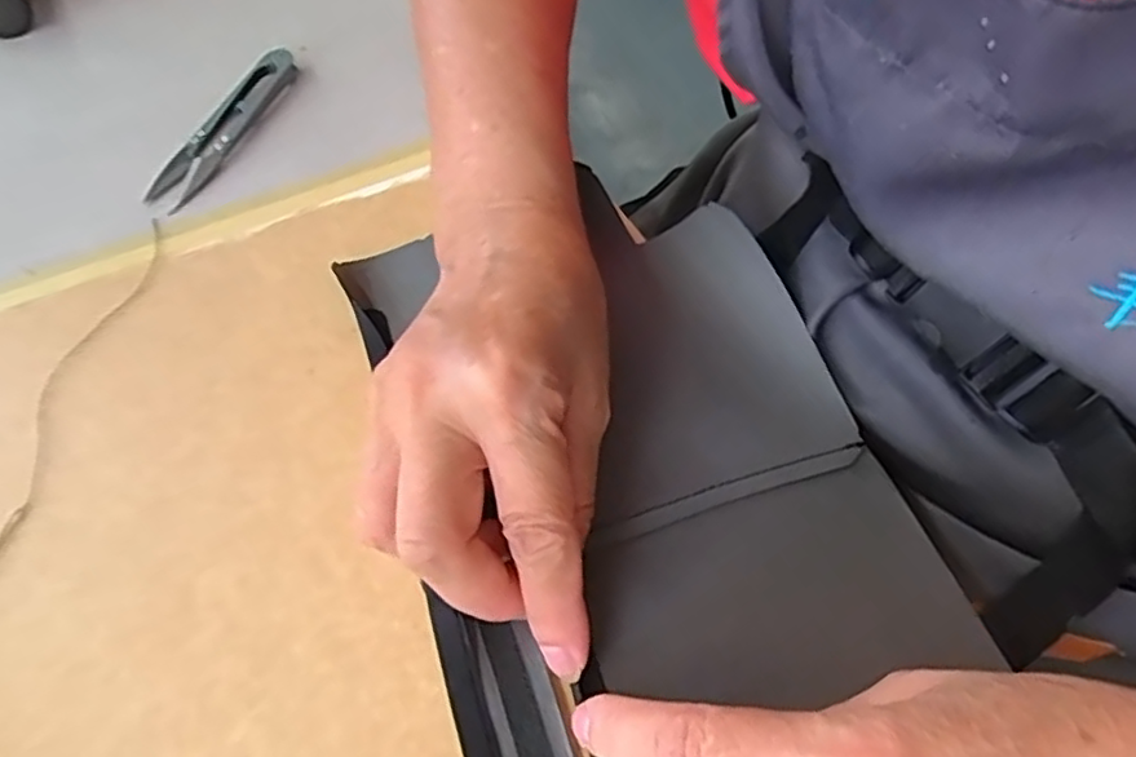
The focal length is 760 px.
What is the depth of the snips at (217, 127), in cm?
35.8
